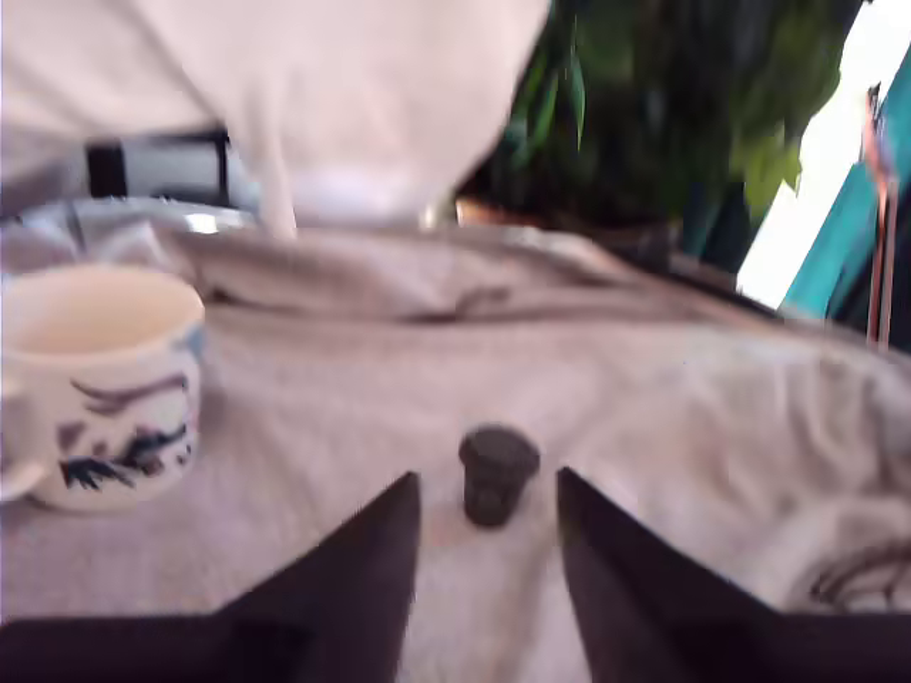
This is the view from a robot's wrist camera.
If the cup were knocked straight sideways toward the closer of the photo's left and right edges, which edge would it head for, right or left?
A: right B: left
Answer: B
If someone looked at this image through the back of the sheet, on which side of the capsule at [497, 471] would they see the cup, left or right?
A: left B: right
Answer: B
